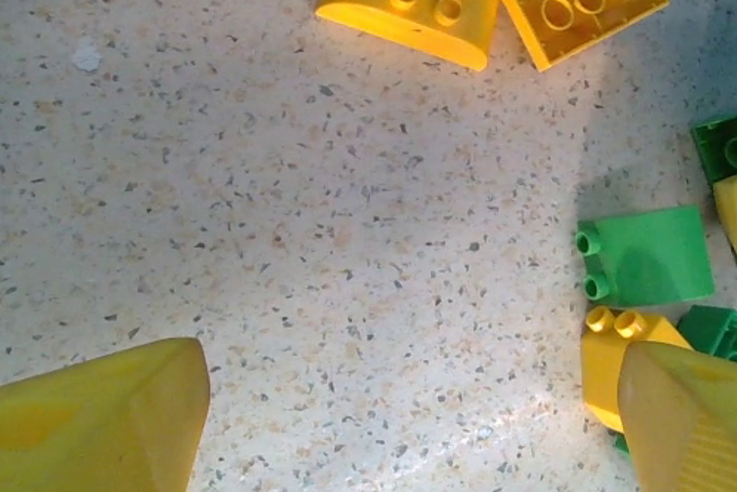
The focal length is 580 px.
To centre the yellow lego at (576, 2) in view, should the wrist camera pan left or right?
Right
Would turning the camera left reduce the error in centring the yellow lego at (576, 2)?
No
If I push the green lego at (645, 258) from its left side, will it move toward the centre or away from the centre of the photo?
Away from the centre
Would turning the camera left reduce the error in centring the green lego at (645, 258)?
No
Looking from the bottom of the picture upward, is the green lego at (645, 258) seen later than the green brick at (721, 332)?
Yes
